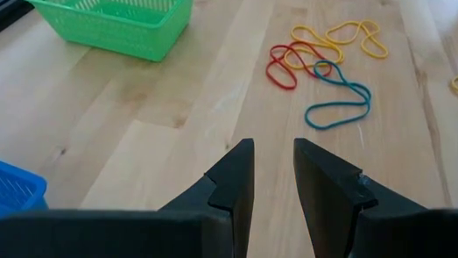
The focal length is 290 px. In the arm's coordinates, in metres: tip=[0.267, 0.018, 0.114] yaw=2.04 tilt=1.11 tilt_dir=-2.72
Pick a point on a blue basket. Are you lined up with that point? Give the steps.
Blue basket: at (4, 189)
Going straight down, the gripper lands at: (246, 254)
Error right in the image ~ -0.160 m
Error up in the image ~ 0.025 m
Image right, in the arm's axes = (cos(yaw), sin(yaw)) = (cos(2.04), sin(2.04)) = (-0.452, 0.892)
Image up, in the arm's axes = (-sin(yaw), cos(yaw)) = (-0.892, -0.452)
Move = error right * image right + error up * image up = -0.160 * (-0.452, 0.892) + 0.025 * (-0.892, -0.452) = (0.050, -0.154) m
Target = tip + move = (0.267, 0.018) + (0.050, -0.154) = (0.317, -0.136) m
Length of the move = sqrt(0.050**2 + (-0.154)**2) = 0.162 m
Lined up (within 0.02 m)? 0.162 >= 0.02, so no
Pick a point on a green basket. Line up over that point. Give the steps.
Green basket: at (114, 3)
Going straight down, the gripper lands at: (246, 254)
Error right in the image ~ -0.179 m
Error up in the image ~ 0.296 m
Image right, in the arm's axes = (cos(yaw), sin(yaw)) = (cos(2.04), sin(2.04)) = (-0.452, 0.892)
Image up, in the arm's axes = (-sin(yaw), cos(yaw)) = (-0.892, -0.452)
Move = error right * image right + error up * image up = -0.179 * (-0.452, 0.892) + 0.296 * (-0.892, -0.452) = (-0.183, -0.293) m
Target = tip + move = (0.267, 0.018) + (-0.183, -0.293) = (0.084, -0.275) m
Length of the move = sqrt((-0.183)**2 + (-0.293)**2) = 0.345 m
Lined up before the move (within 0.02 m)? 0.345 >= 0.02, so no
